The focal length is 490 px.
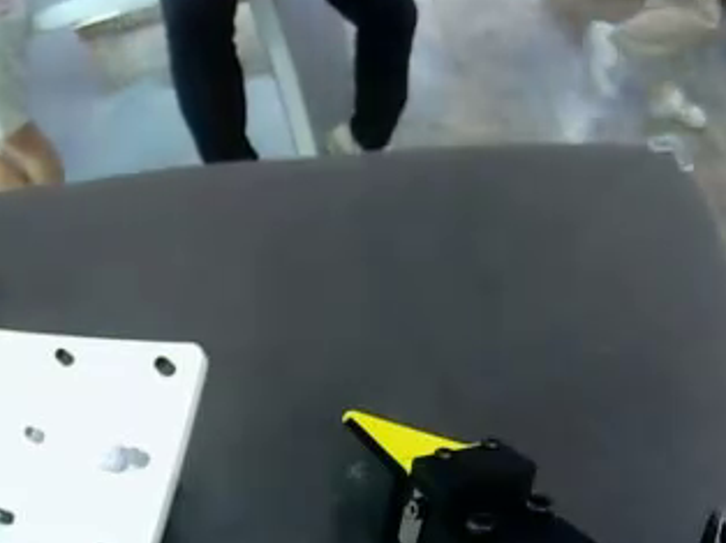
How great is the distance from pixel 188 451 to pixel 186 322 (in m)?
0.092

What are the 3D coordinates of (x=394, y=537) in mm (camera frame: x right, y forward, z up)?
(10, 86, -51)

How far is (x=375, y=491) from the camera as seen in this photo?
93mm

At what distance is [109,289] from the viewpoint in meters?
0.330

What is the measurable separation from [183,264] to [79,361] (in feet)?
0.340

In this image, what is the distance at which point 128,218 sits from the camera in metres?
0.377

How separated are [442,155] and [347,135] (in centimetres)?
96.8

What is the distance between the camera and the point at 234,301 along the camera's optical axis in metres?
0.315

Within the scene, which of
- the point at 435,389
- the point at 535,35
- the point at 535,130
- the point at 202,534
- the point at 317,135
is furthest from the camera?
the point at 535,35

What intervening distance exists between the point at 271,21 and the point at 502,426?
0.939 metres

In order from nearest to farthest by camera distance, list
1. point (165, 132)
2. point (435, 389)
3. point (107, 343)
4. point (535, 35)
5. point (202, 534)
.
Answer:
1. point (202, 534)
2. point (435, 389)
3. point (107, 343)
4. point (165, 132)
5. point (535, 35)

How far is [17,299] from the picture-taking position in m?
0.331

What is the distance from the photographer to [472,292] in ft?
0.991

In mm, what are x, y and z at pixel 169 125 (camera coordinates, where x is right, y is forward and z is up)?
(-684, 1635, 540)

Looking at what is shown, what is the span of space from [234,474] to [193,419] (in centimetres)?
4.4

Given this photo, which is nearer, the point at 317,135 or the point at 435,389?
the point at 435,389

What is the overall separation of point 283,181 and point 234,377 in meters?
0.171

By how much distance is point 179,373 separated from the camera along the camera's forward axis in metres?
0.278

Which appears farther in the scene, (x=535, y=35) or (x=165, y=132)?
(x=535, y=35)

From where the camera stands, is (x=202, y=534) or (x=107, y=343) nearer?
(x=202, y=534)

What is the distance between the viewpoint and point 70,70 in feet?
6.179

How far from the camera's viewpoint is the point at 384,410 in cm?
26.2

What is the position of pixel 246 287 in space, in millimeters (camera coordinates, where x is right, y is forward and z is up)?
(-78, 321, -11)
